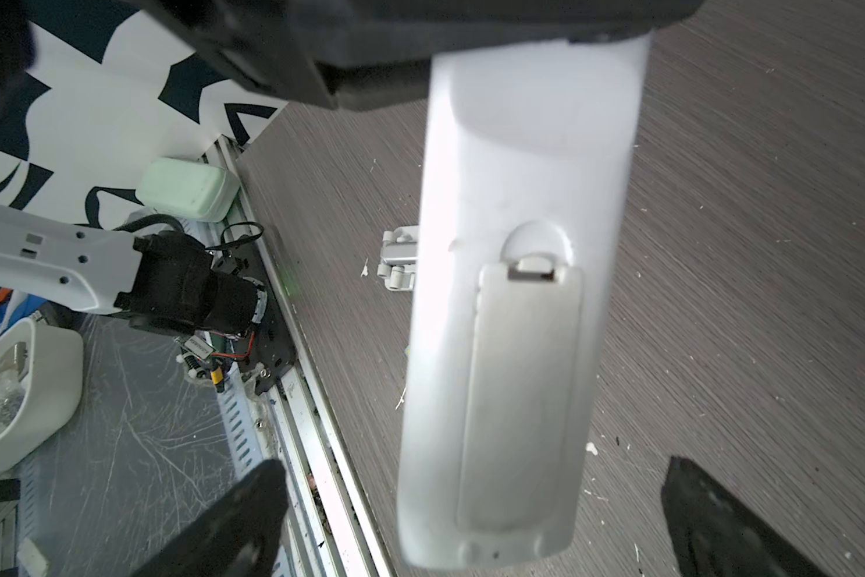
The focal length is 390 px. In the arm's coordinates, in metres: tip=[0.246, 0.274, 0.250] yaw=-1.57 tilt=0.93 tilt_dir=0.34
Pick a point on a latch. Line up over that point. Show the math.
Latch: pixel (531, 270)
Spot straight below the gripper: (473, 478)
Error right in the image: about 0.023 m
Error up in the image: about 0.041 m
Image right, in the arm's axes = (cos(yaw), sin(yaw)) = (cos(-1.57), sin(-1.57)) = (0.001, -1.000)
Image up, in the arm's axes = (-sin(yaw), cos(yaw)) = (1.000, 0.001)
Move = error right * image right + error up * image up = 0.023 * (0.001, -1.000) + 0.041 * (1.000, 0.001) = (0.041, -0.023) m
Goal = tip + move = (0.246, 0.274) + (0.041, -0.023) = (0.287, 0.251) m
Length of the move = sqrt(0.041^2 + (-0.023)^2) = 0.047 m
Lined up already (within 0.02 m)? 0.047 >= 0.02, so no
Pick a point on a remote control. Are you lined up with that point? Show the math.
Remote control: pixel (519, 174)
Spot straight below the gripper: (473, 478)
Error right in the image: about 0.024 m
Error up in the image: about 0.057 m
Image right, in the arm's axes = (cos(yaw), sin(yaw)) = (cos(-1.57), sin(-1.57)) = (0.001, -1.000)
Image up, in the arm's axes = (-sin(yaw), cos(yaw)) = (1.000, 0.001)
Move = error right * image right + error up * image up = 0.024 * (0.001, -1.000) + 0.057 * (1.000, 0.001) = (0.057, -0.024) m
Goal = tip + move = (0.246, 0.274) + (0.057, -0.024) = (0.303, 0.250) m
Length of the move = sqrt(0.057^2 + (-0.024)^2) = 0.062 m
Lined up (within 0.02 m)? 0.062 >= 0.02, so no
